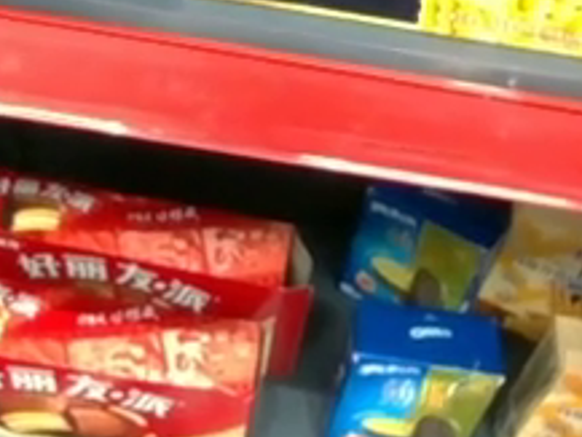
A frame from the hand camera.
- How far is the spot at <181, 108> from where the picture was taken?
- It's about 277 mm away.
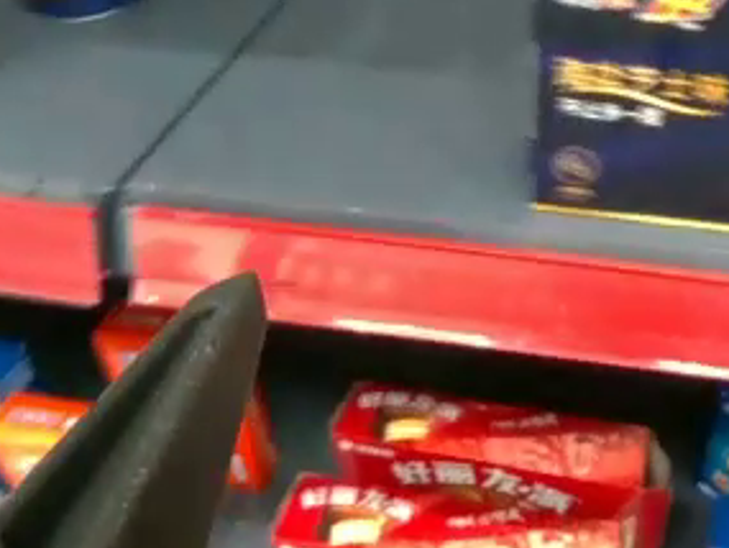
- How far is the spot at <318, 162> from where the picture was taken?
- It's about 327 mm away.
